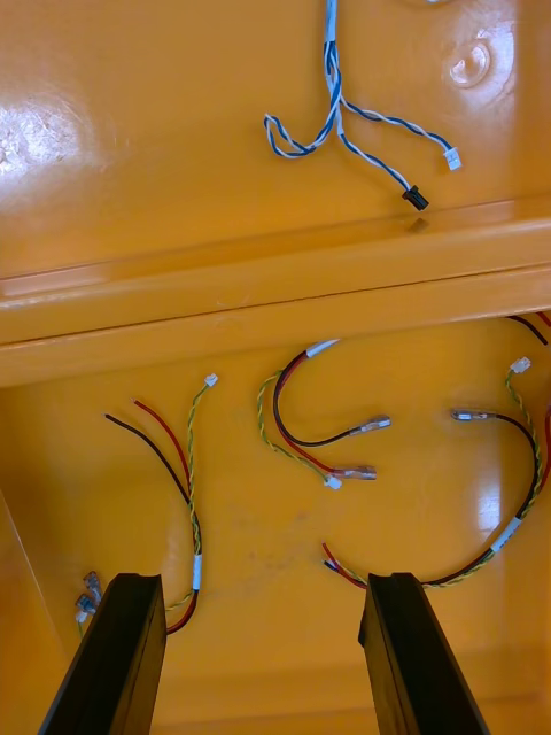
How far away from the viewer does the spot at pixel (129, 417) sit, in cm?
23.4 cm

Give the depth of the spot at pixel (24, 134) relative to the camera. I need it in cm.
19.4 cm

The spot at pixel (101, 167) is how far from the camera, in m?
0.197 m

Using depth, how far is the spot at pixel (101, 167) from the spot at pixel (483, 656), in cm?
35.3 cm

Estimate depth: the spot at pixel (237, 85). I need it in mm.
186 mm

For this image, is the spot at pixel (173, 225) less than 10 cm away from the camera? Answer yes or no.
no

